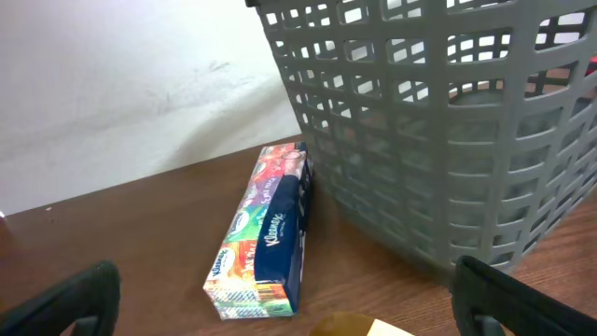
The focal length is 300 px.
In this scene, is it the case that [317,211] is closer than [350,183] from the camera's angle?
No

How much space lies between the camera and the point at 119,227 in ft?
1.578

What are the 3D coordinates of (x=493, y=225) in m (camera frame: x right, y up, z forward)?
(0.127, -0.037, 0.195)

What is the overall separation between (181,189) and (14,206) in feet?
1.227

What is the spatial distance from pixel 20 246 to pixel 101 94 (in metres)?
0.287

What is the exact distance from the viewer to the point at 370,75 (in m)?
0.189

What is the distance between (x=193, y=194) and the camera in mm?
516

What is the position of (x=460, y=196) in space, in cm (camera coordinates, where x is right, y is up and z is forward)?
(10.2, -1.8, 19.0)

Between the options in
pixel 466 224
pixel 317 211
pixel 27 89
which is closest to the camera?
pixel 466 224

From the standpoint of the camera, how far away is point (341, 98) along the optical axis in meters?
0.228

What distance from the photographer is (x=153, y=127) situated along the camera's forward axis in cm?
58.3

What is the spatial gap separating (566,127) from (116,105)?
62.8 cm

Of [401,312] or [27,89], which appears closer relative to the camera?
[401,312]

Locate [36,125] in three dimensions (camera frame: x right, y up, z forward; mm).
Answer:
(-479, 79, 547)

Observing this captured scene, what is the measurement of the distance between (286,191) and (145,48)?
384mm

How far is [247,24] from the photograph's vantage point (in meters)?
0.529

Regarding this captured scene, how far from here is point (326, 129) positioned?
276mm

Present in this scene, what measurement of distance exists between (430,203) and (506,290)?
147 mm

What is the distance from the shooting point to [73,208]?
0.577 metres

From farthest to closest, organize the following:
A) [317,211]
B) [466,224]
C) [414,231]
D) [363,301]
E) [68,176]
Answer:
[68,176]
[317,211]
[363,301]
[414,231]
[466,224]

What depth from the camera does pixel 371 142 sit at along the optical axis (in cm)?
22.6

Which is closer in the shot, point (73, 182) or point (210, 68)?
point (210, 68)

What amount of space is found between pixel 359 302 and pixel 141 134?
512 millimetres
